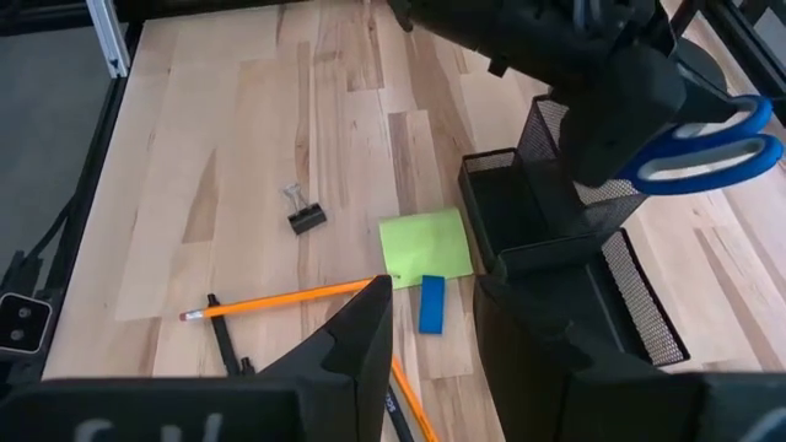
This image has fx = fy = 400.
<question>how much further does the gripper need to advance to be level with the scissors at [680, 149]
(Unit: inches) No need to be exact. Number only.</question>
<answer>5</answer>
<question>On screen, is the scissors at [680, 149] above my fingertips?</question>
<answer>Yep.</answer>
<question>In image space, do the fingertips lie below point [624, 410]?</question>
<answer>Nope.</answer>
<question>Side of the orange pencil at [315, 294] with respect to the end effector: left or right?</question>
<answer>left</answer>
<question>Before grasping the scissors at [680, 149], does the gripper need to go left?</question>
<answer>Nope.</answer>
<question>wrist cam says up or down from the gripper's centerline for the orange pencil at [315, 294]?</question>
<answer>down</answer>
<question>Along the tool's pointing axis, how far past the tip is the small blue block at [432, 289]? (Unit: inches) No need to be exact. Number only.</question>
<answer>8</answer>
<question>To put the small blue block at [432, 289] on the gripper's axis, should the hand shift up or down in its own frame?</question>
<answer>down</answer>
